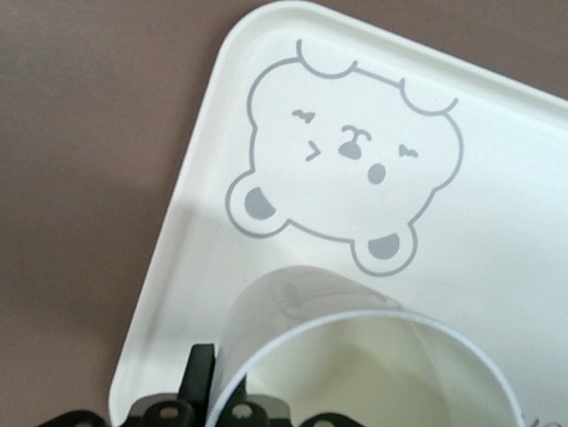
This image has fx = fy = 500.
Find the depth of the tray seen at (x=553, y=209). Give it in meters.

0.249 meters

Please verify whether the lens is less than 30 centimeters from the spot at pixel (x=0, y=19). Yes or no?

Yes

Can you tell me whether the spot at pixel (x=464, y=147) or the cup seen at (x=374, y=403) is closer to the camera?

The cup seen at (x=374, y=403)

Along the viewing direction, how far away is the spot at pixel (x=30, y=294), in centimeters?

22.6 centimeters

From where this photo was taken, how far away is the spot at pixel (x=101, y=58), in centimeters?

21.3 centimeters

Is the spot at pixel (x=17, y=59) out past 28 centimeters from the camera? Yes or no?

No

